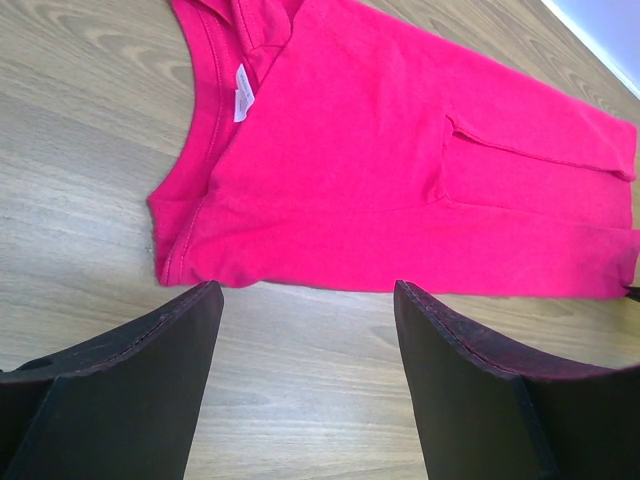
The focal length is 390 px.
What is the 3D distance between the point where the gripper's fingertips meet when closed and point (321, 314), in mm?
171

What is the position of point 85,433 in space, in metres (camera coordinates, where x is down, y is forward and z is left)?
(0.032, 0.067, 0.041)

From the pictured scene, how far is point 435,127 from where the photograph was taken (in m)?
0.378

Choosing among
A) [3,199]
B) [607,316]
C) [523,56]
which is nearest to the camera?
[3,199]

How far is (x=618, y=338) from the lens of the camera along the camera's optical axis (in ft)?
1.840

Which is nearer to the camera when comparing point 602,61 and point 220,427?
point 220,427

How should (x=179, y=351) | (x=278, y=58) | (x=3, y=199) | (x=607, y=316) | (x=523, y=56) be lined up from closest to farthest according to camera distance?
(x=179, y=351)
(x=3, y=199)
(x=278, y=58)
(x=523, y=56)
(x=607, y=316)

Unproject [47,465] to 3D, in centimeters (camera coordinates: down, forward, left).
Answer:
(3.5, 6.2, 4.4)

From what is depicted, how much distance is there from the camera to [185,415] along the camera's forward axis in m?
0.114

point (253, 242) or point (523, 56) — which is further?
point (523, 56)

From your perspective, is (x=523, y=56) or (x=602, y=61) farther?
(x=602, y=61)

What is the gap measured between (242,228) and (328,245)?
2.78 inches

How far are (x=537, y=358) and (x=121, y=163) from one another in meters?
0.252

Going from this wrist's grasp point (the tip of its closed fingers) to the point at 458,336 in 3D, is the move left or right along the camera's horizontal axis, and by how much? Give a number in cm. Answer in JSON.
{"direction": "right", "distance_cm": 3.7}

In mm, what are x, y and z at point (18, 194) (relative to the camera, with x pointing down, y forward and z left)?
(-29, 219, 173)

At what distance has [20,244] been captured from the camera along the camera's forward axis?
21.9cm

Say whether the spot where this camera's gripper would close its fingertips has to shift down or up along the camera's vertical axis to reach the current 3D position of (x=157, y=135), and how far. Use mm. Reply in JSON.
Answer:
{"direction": "up", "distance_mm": 89}

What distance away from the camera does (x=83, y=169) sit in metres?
0.236

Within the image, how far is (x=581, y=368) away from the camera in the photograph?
0.067 meters

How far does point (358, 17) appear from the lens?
1.105ft

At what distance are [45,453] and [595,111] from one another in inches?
26.52

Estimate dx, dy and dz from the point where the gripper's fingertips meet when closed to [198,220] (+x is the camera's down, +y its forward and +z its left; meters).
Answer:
(-0.033, 0.109, 0.076)

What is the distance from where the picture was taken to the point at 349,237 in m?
0.322

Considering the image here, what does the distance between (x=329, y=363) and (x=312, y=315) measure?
0.043 m

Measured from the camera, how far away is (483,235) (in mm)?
407

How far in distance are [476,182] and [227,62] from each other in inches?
10.70

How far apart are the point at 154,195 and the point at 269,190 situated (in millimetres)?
79
